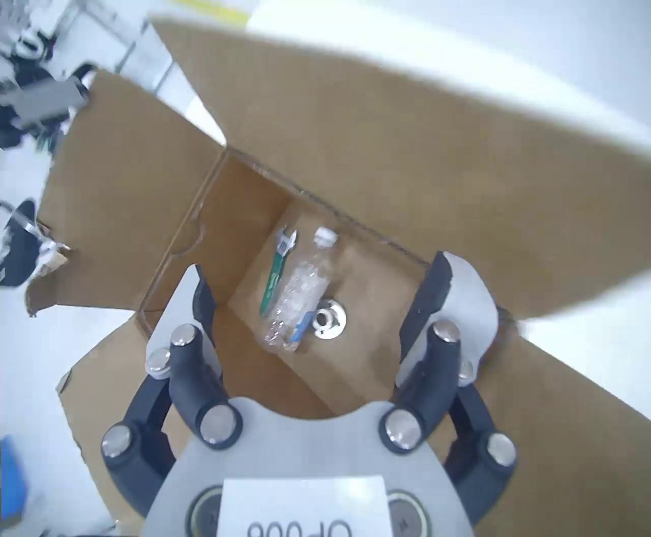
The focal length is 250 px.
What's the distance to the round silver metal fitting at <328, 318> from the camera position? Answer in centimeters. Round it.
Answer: 34 cm
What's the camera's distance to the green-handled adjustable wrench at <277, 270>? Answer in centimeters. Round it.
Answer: 39 cm
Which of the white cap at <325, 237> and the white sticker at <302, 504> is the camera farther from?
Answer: The white cap
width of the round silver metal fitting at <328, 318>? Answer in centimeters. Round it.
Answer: 5 cm
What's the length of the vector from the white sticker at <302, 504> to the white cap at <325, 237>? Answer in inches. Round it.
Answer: 12 in
